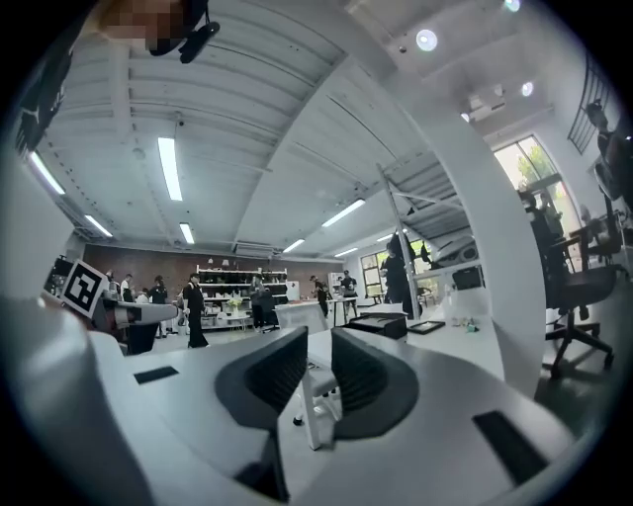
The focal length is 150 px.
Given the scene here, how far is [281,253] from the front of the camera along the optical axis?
523.5 centimetres

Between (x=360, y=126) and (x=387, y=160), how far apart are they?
2.817 feet

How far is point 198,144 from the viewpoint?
143.1 centimetres

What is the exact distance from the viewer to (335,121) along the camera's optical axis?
151.8cm

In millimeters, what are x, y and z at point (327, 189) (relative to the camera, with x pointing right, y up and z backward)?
(185, 1299, -2872)

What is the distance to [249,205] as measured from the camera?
2.658 m

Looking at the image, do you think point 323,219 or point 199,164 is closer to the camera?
point 199,164

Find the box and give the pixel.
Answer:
[381,323]

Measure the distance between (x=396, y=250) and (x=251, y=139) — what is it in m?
2.191

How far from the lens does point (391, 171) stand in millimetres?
1098

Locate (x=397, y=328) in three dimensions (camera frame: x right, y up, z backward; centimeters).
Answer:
(32.8, -31.7, -54.3)

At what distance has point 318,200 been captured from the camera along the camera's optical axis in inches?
126.44

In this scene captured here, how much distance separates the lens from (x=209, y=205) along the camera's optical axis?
8.847ft

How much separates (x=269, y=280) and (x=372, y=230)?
153.93 inches

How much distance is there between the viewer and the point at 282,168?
2.231 metres

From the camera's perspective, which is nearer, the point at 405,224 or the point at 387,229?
the point at 405,224

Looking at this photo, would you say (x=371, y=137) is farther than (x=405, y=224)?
Yes

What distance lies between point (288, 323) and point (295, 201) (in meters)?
2.643
